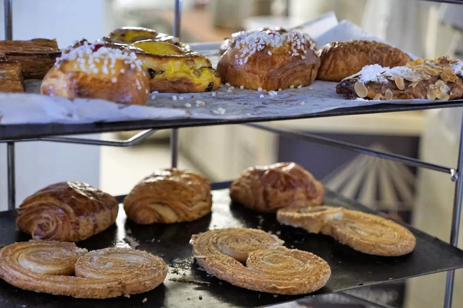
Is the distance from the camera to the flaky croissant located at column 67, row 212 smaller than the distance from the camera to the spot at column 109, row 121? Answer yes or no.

no

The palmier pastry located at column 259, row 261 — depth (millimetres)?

Around 816 mm.

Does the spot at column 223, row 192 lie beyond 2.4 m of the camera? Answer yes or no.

no

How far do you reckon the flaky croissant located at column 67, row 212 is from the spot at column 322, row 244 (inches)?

approx 10.3 in

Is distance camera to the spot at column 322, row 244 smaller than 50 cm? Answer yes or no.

no

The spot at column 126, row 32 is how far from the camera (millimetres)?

The camera is 896 mm from the spot at column 126, row 32.

